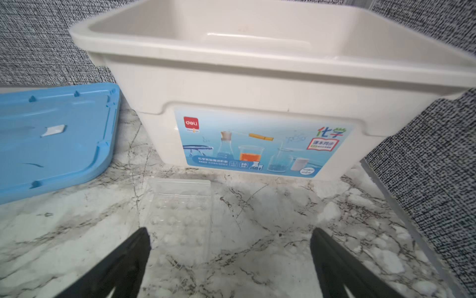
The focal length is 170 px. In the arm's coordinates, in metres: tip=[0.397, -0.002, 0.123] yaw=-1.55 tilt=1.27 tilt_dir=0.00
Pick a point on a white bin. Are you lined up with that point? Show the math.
White bin: pixel (257, 85)
Where the gripper would land if lowered straight down: (224, 278)
Offset right in the picture: about 0.021 m
Offset up in the picture: about 0.093 m
Picture right, in the arm's axes = (cos(yaw), sin(yaw)) = (cos(-1.55), sin(-1.55)) = (0.021, -1.000)
Picture up, in the arm's axes = (-sin(yaw), cos(yaw)) = (1.000, 0.021)
Move = offset right * picture right + offset up * picture up = 0.021 * (0.021, -1.000) + 0.093 * (1.000, 0.021) = (0.093, -0.019) m
Target = tip + move = (0.397, -0.002) + (0.093, -0.019) = (0.490, -0.021) m
Length of the move = sqrt(0.093^2 + (-0.019)^2) = 0.095 m
Lined up (within 0.02 m)? 0.095 >= 0.02, so no
